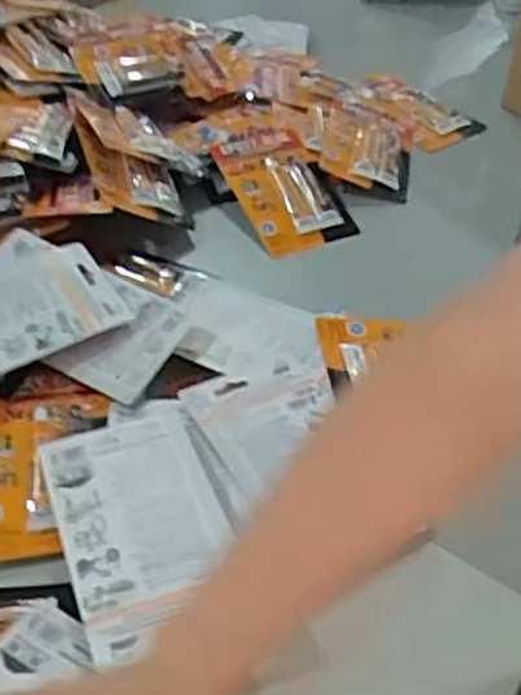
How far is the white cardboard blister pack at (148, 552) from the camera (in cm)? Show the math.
Edges: (74, 435), (137, 656)
True span ≈ 16.0 cm
Span in the image = √((137 - 74)² + (656 - 435)²) = 230 px
Focal length ≈ 830 px
Distance from the camera = focal length · true span / span in the image = 830 · 16.0 / 230 = 57.7 cm
